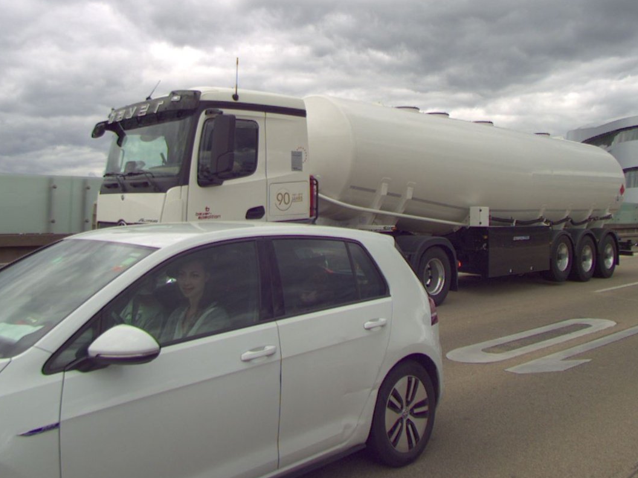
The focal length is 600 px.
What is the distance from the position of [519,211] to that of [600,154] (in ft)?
14.0

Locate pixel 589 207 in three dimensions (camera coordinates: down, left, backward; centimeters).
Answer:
(-75, -638, -1501)

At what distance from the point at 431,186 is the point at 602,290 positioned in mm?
4455

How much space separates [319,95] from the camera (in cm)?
974

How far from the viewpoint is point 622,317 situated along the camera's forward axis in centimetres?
936

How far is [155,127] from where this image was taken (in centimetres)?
871

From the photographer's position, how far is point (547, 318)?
909 cm

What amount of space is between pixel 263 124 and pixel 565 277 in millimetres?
8791

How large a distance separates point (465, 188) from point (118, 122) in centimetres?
623

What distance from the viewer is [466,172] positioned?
11041 mm

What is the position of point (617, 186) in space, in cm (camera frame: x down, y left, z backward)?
(-130, -741, -1583)

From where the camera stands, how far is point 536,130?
14.0 meters

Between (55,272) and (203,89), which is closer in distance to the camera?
(55,272)

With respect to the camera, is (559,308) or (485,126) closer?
(559,308)

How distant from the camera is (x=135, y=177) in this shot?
7.75 m

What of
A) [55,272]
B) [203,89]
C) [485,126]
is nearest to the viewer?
[55,272]

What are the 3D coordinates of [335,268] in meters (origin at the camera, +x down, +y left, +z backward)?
(0.22, -0.12, -4.79)

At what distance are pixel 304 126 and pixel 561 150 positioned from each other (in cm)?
806

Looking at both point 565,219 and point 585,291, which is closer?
point 585,291

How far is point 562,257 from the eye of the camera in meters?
13.9

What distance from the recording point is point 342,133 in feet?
30.6

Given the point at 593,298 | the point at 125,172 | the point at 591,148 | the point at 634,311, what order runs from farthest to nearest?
the point at 591,148
the point at 593,298
the point at 634,311
the point at 125,172

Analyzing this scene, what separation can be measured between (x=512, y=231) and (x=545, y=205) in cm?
168
